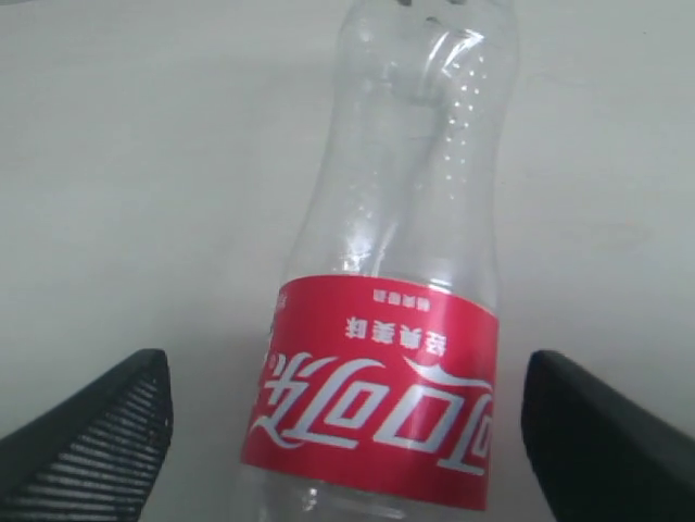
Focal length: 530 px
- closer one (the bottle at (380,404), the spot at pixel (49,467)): the spot at pixel (49,467)
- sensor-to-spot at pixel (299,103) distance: 23.5 centimeters
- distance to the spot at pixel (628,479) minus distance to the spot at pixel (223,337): -11.5 centimeters
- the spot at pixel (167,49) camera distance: 26.1 centimeters
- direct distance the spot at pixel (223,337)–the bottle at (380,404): 9.3 centimeters
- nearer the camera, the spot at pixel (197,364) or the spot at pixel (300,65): the spot at pixel (197,364)
